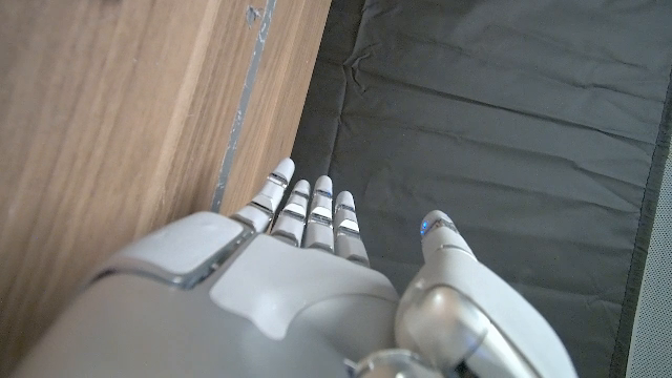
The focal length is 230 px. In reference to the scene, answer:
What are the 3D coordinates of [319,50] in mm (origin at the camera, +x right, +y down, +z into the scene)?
(-49, -320, 552)

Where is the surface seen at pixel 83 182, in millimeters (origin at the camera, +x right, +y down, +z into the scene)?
(-112, -6, 102)

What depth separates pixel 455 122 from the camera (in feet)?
1.804

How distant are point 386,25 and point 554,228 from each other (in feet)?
1.944

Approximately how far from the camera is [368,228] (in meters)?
0.535

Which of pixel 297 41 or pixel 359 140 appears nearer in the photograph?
pixel 297 41

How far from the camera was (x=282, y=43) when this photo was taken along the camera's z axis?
298 millimetres

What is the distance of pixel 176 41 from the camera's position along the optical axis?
133 millimetres

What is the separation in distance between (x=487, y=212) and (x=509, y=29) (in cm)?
40.8

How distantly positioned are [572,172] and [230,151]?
0.731 meters

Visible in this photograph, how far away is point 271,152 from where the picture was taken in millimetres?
359

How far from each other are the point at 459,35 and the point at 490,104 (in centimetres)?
17.1

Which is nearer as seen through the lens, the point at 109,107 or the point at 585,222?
the point at 109,107

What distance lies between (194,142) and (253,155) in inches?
4.76

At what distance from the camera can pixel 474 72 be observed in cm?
55.5

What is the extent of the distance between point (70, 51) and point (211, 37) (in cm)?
9.3

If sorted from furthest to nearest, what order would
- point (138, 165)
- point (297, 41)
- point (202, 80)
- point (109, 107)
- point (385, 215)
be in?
point (385, 215) > point (297, 41) > point (202, 80) > point (138, 165) > point (109, 107)

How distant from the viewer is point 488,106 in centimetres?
55.3

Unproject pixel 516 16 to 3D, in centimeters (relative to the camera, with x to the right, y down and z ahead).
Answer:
(42.1, -40.1, 55.9)

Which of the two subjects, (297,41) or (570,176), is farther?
(570,176)

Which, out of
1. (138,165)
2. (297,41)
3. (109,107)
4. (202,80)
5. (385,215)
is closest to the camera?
(109,107)

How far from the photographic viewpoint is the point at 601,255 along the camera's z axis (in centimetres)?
54.7

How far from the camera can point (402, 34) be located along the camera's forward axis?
0.555m
